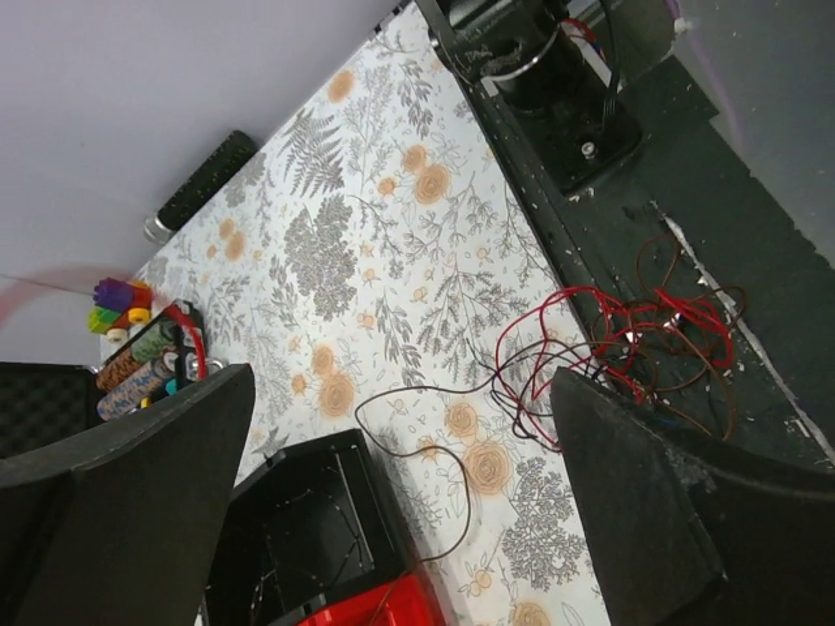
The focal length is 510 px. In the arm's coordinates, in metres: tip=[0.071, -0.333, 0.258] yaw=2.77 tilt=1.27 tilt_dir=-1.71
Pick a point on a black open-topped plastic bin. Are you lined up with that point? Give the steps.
Black open-topped plastic bin: pixel (315, 535)
Spot straight below the gripper: (620, 439)
Offset right in the picture ≈ -0.273 m
Offset up in the picture ≈ -0.074 m
Picture right, in the arm's axes = (cos(yaw), sin(yaw)) = (cos(2.77), sin(2.77)) = (-0.932, 0.363)
Picture up, in the arm's axes = (-sin(yaw), cos(yaw)) = (-0.363, -0.932)
Move = offset right * picture right + offset up * picture up = -0.273 * (-0.932, 0.363) + (-0.074) * (-0.363, -0.932) = (0.281, -0.030) m
Goal = tip + move = (0.071, -0.333) + (0.281, -0.030) = (0.352, -0.363) m
Distance to move = sqrt(0.281^2 + (-0.030)^2) = 0.283 m
Lined up (within 0.02 m)? 0.283 >= 0.02, so no
